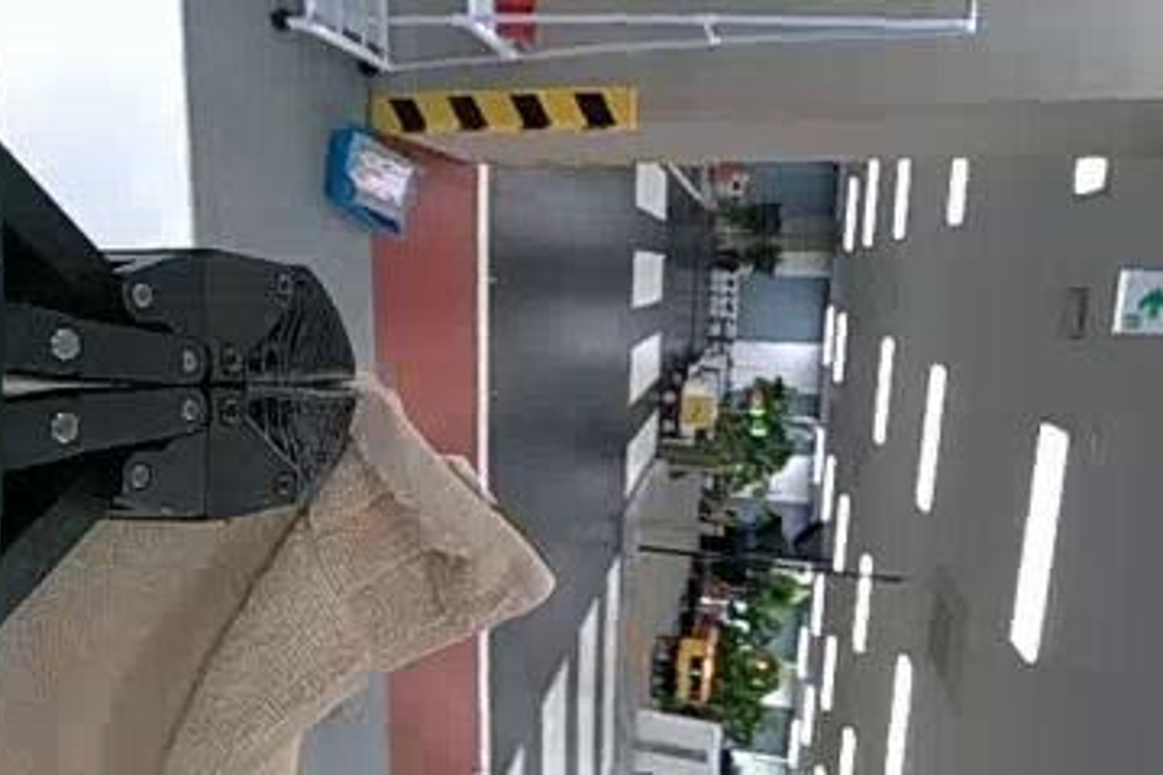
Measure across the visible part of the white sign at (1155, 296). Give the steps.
Actual size ~ 21.6 cm
Opposite edges: (1153, 333), (1157, 272)
Size in pixels = sqrt((1157 - 1153)**2 + (333 - 272)**2) = 61 px
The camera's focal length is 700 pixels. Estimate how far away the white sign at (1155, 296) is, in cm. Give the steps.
Depth = focal length * actual size / size in pixels = 700 * 21.6 / 61 = 247.9 cm
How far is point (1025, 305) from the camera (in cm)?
409.7
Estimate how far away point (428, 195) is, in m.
2.47
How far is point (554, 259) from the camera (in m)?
4.07
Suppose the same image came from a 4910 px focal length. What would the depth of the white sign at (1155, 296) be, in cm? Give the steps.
Depth = focal length * actual size / size in pixels = 4910 * 21.6 / 61 = 1738.6 cm
